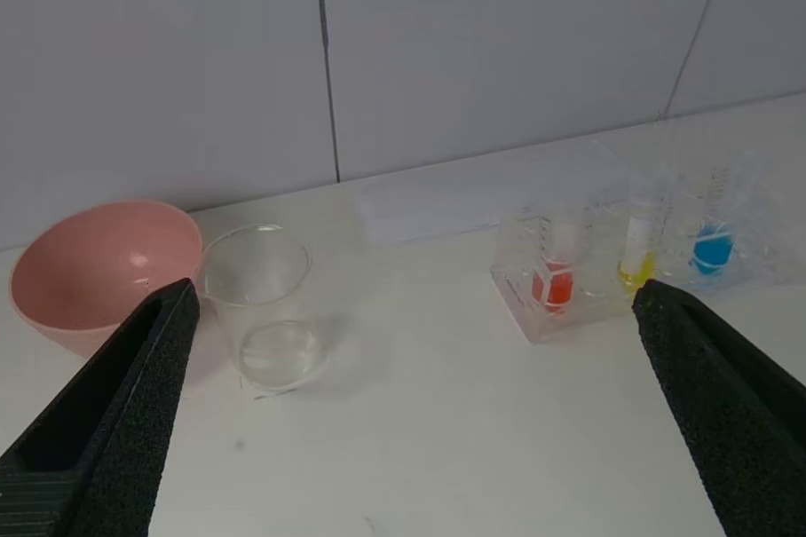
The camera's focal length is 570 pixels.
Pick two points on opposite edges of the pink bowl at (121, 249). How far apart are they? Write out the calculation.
True size ≈ 14.6 cm
Opposite edges: (29, 323), (179, 209)
Apparent size = √((179 - 29)² + (323 - 209)²) = 188 px
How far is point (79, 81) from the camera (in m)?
0.48
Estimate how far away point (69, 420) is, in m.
0.08
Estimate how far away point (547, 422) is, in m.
0.43
